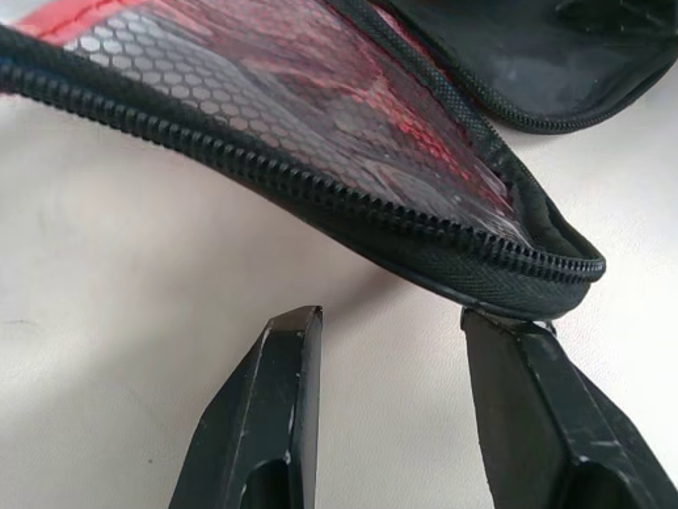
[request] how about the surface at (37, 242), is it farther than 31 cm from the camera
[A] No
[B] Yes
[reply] [A] No
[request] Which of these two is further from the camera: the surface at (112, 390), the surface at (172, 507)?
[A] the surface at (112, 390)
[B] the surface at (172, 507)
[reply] [A] the surface at (112, 390)
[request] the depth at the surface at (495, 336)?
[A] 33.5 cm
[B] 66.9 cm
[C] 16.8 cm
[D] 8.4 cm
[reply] [D] 8.4 cm
